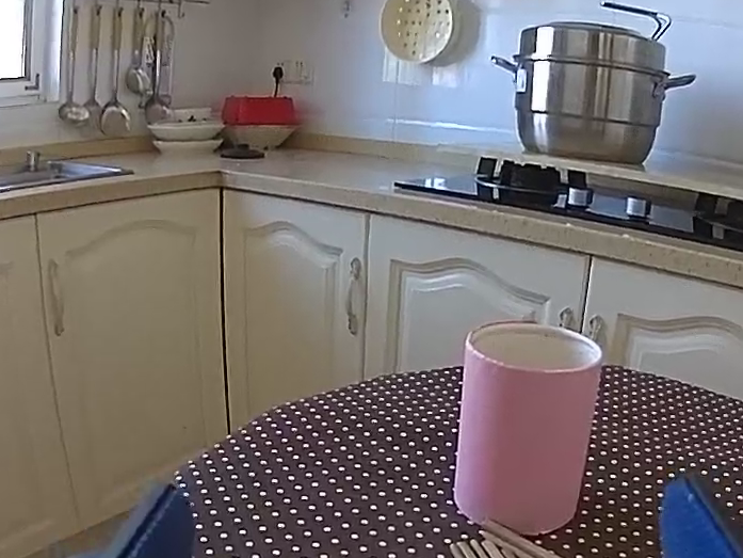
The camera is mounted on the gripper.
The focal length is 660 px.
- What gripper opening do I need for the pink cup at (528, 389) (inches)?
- Around 3.2 inches.
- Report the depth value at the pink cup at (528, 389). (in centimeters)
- Around 36.6 centimeters.
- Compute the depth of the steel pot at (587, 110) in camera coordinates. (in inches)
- Around 43.2 inches.
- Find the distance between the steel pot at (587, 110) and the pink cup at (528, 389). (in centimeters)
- Around 86.5 centimeters.
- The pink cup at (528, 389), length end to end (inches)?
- Around 5.2 inches.
